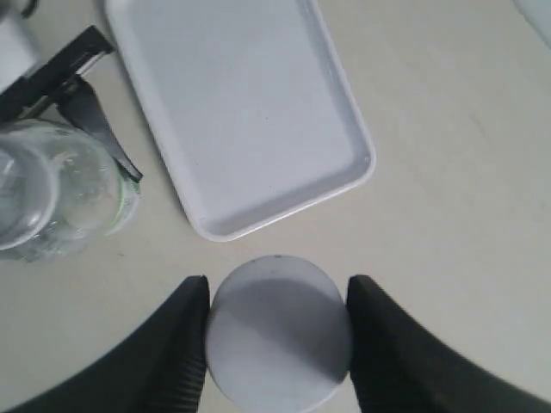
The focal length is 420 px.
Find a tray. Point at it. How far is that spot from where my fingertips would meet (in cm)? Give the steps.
Where the fingertips would meet: at (279, 309), depth ≈ 12.0 cm
Tray: at (239, 82), depth ≈ 40.5 cm
Forward = object depth - fingertip depth = 40.5 - 12.0 = 28.5 cm
Right of the fingertips ≈ -3.4 cm
Down from the fingertips ≈ -13.7 cm
Total distance = √(forward² + right² + down²) = √(28.5² + (-3.4)² + (-13.7)²) = 31.8 cm
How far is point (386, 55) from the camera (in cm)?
44.4
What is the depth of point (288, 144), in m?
0.411
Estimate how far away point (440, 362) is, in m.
0.074
